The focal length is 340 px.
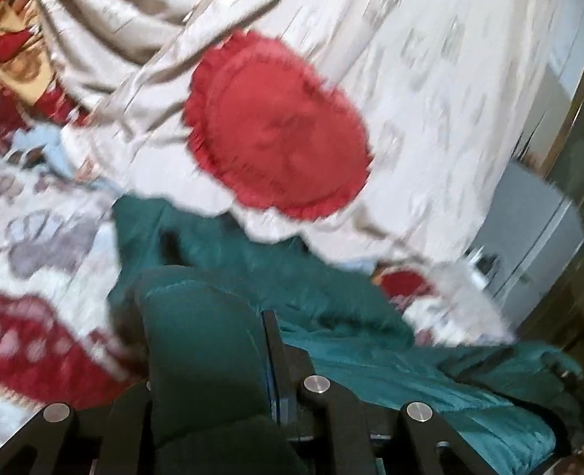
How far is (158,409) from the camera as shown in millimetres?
65

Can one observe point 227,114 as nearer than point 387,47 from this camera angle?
Yes

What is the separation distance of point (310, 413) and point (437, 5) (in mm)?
1190

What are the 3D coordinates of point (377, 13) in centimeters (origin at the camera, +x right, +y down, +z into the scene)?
(24.6, -56.9, 71.3)

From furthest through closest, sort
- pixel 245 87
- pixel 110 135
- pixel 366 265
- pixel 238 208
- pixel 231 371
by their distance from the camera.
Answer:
1. pixel 366 265
2. pixel 238 208
3. pixel 245 87
4. pixel 110 135
5. pixel 231 371

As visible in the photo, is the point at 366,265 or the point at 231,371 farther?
the point at 366,265

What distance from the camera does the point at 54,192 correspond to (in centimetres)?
40.6

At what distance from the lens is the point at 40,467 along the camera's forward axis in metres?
0.040

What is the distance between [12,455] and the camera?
0.040 meters

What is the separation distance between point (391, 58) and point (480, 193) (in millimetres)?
571

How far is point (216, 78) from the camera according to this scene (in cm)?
58.9

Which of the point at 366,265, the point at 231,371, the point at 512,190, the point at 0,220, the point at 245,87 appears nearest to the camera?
the point at 231,371

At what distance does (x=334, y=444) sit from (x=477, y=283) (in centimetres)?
119.2

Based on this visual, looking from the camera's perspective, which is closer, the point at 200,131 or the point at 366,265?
the point at 200,131

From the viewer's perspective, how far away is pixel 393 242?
852mm

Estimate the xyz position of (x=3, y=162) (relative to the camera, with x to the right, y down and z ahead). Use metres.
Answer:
(-0.465, -0.128, 0.393)

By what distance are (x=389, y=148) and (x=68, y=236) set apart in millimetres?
807

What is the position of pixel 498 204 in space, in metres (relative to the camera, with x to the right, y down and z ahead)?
(0.897, -0.137, 1.251)

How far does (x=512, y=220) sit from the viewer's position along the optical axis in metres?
1.205

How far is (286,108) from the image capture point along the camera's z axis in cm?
63.3

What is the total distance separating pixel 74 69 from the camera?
0.540 meters

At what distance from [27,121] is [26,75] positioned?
11.8 centimetres

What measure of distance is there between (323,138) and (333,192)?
142 millimetres
